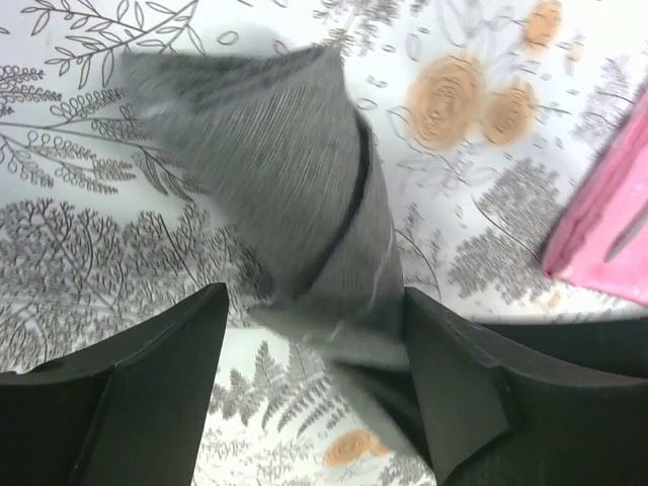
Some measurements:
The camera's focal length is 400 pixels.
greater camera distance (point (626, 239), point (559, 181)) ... Point (626, 239).
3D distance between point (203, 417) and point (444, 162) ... 15 centimeters.
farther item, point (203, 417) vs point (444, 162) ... Point (444, 162).
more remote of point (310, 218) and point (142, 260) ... Point (142, 260).
